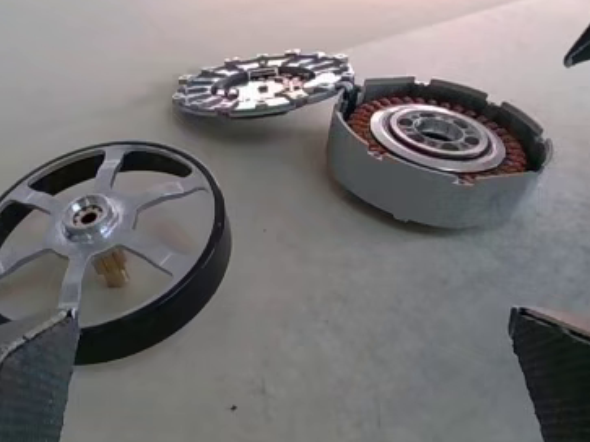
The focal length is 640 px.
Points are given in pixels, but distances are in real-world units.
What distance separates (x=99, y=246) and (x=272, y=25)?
270mm

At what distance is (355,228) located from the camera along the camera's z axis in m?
0.262

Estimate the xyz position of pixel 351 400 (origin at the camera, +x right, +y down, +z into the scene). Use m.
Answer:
(0.017, 0.053, 0.191)

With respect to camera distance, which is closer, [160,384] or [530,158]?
[160,384]

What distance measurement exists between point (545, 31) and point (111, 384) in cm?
42.0

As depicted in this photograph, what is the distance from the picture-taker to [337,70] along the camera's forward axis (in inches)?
13.49

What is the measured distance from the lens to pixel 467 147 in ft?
0.961

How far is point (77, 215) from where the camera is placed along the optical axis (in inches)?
8.54

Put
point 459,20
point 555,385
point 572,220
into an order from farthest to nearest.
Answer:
point 459,20 > point 572,220 > point 555,385

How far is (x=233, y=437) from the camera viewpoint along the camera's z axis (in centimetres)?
17.4

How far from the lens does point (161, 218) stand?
0.245 meters

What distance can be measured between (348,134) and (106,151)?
0.326 ft

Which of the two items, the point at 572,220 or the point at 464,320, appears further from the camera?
the point at 572,220

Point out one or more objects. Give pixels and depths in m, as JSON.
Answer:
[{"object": "rotor", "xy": [99, 242], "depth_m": 0.208}]

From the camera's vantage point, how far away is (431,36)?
449mm

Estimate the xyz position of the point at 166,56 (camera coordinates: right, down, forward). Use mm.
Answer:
(-74, -96, 375)

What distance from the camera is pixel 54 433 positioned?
8.6 cm

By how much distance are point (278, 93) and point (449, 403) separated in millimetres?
181
